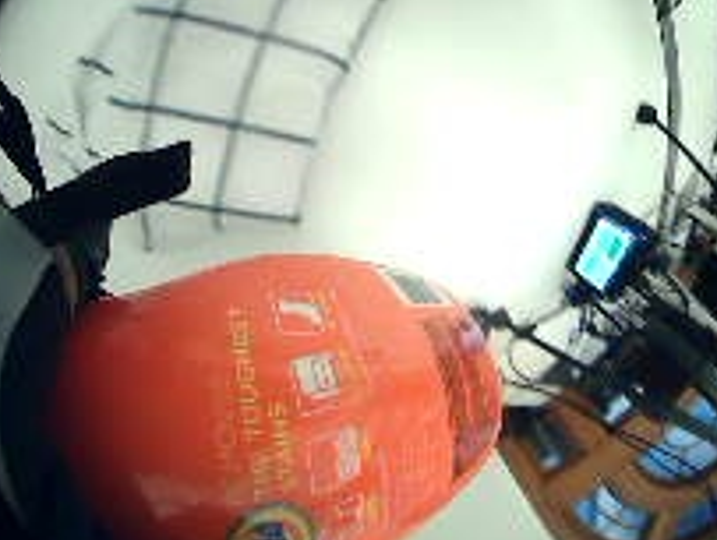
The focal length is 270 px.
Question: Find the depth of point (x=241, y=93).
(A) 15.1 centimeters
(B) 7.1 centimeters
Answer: A

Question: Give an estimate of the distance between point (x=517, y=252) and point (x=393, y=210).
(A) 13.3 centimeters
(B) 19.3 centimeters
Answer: B

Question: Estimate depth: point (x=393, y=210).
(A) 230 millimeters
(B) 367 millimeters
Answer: A

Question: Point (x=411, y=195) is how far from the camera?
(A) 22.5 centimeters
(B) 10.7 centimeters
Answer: A

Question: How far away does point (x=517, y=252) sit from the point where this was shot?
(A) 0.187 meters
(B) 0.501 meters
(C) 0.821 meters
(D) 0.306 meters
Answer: D

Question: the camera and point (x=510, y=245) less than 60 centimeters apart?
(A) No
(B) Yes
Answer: B

